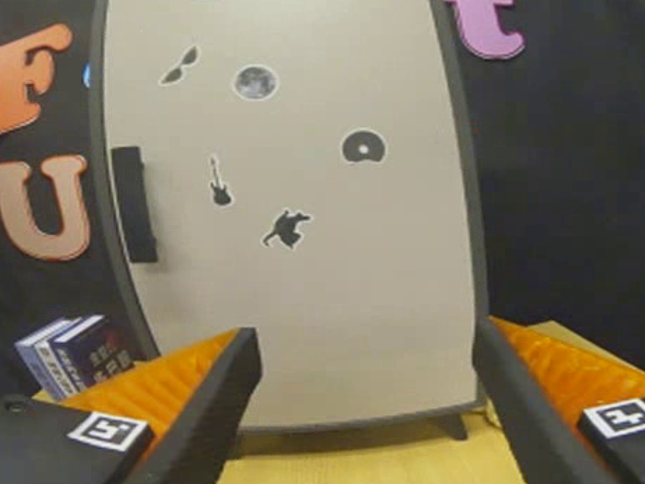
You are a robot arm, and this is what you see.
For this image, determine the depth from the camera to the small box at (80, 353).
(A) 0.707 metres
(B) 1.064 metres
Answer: A
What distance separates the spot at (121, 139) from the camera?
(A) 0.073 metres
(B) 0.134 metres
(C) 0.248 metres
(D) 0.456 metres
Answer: D
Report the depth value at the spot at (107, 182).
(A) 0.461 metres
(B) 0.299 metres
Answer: A
